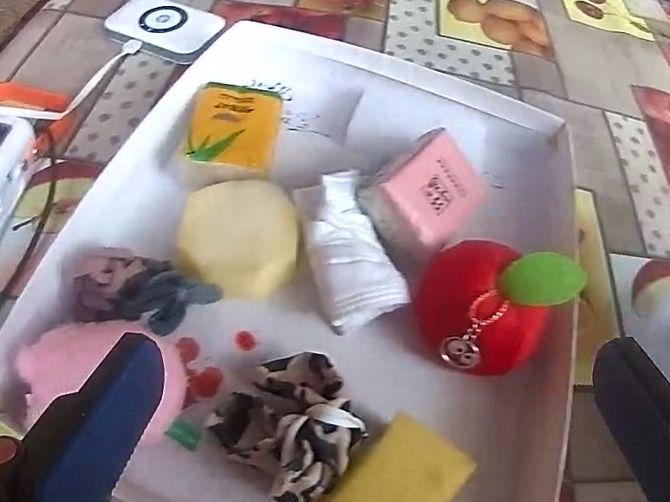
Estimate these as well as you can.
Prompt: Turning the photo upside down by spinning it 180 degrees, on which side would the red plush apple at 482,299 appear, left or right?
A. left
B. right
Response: A

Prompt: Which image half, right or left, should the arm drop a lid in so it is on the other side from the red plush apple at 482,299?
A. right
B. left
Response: B

